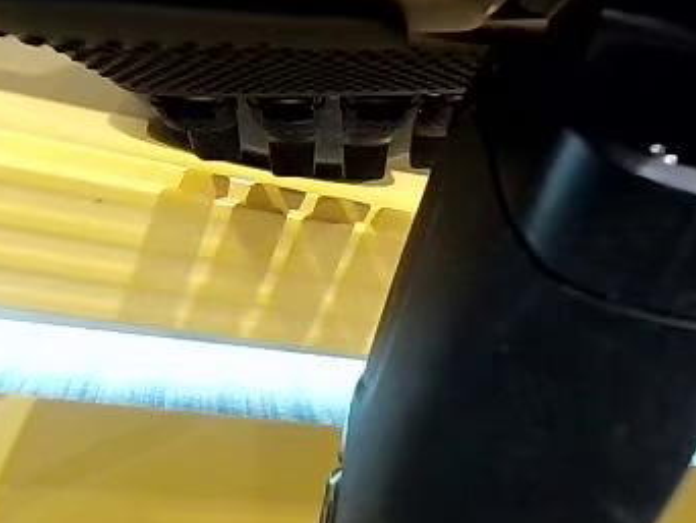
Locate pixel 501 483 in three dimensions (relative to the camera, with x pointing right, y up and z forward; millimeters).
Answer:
(17, -25, 71)

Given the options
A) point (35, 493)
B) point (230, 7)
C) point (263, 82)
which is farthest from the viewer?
point (35, 493)

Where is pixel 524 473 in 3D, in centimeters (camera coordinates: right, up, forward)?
(2.0, -2.4, 7.1)

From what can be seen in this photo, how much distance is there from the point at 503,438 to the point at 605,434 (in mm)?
11

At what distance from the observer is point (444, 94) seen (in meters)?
0.084

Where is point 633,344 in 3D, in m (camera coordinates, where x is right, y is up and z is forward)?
(0.029, -0.008, 0.062)

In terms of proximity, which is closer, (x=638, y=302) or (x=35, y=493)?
(x=638, y=302)

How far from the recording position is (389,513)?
0.075 metres

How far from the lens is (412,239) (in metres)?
0.073

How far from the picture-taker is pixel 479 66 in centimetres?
6.6

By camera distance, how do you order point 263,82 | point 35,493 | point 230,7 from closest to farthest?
point 230,7, point 263,82, point 35,493

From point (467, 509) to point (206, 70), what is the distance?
62 millimetres

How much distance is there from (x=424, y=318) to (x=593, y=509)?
3.0 cm

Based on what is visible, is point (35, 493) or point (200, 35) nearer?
point (200, 35)

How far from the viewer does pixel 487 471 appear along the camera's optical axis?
0.233 feet

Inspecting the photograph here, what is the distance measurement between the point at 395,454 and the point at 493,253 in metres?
0.027

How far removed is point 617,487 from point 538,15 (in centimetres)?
5.2

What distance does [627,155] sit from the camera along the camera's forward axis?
0.055m

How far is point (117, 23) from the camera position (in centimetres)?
5.9

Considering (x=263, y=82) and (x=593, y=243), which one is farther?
(x=263, y=82)

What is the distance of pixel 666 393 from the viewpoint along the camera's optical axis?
6.5 centimetres

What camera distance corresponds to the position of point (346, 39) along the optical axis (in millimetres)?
62
